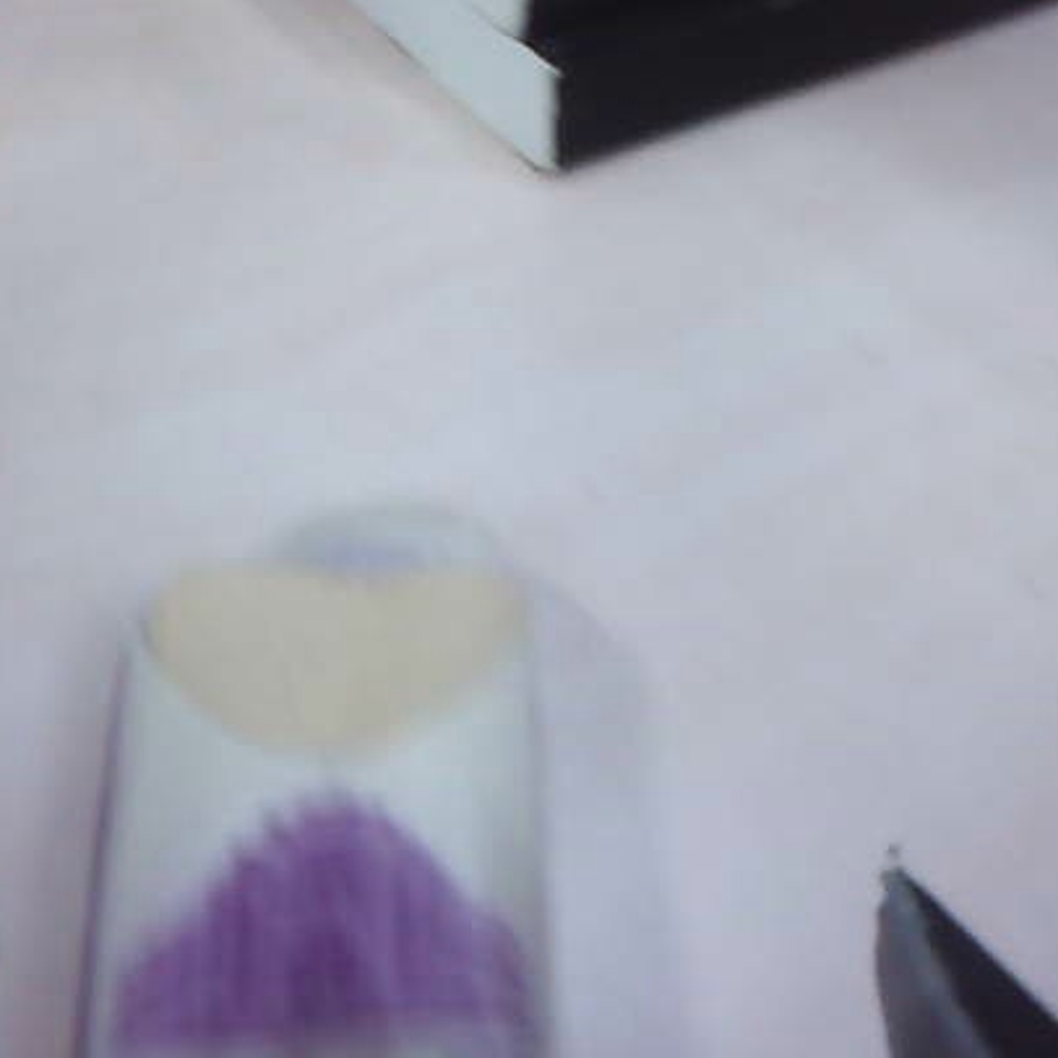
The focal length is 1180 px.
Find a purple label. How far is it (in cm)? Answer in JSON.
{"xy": [332, 934], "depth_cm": 12.6}
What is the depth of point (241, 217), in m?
0.256
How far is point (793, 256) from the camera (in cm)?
26.3
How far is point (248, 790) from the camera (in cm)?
13.7
